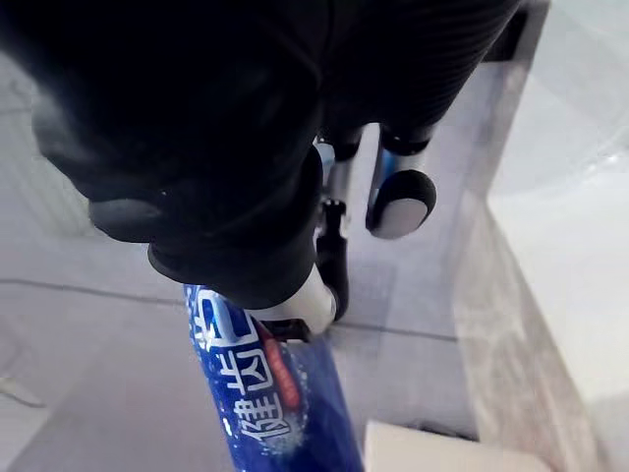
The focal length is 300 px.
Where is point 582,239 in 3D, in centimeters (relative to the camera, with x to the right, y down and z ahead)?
(24.1, -0.6, 25.8)

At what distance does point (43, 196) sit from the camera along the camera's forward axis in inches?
24.53

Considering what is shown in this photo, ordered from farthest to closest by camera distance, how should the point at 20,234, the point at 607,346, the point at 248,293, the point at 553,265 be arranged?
the point at 20,234 → the point at 553,265 → the point at 607,346 → the point at 248,293

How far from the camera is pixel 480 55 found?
67 mm

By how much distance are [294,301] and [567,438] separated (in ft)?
0.665

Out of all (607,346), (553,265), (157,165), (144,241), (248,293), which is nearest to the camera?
(157,165)

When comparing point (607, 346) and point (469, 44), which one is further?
point (607, 346)

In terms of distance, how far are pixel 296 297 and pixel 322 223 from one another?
5.0cm

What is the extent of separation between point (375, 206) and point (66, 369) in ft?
4.369

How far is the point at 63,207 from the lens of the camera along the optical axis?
24.86 inches

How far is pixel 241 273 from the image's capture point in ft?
0.256

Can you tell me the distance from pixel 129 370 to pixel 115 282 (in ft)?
1.243

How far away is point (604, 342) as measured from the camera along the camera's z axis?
0.197 meters

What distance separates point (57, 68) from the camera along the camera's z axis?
0.038 meters

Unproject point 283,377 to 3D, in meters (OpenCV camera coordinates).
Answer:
(-0.009, 0.051, 0.116)

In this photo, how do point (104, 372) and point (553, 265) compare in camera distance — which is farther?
point (104, 372)

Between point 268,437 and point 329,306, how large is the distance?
5.6 centimetres

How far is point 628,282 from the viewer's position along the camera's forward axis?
211mm

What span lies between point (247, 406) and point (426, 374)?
29.70 inches

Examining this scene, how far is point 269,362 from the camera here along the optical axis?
11.4cm

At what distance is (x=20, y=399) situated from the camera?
1.276m

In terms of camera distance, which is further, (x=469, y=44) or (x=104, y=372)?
(x=104, y=372)

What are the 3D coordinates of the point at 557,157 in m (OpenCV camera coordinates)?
(0.242, -0.085, 0.284)
